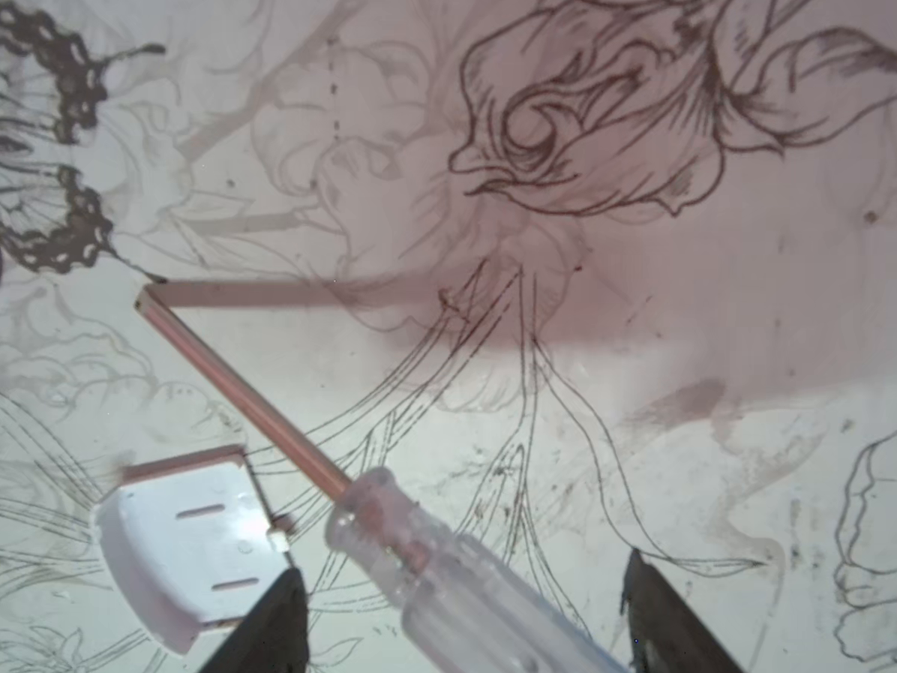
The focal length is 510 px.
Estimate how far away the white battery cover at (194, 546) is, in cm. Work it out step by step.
Actual size ≈ 4.7 cm
Opposite edges: (118, 588), (265, 508)
Apparent size = √((265 − 118)² + (588 − 508)²) = 167 px
Depth = focal length × actual size ÷ apparent size = 510 × 4.7 ÷ 167 = 14.4 cm
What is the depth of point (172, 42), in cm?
10.0
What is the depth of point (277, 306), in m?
0.12
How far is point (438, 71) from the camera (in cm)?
9.8
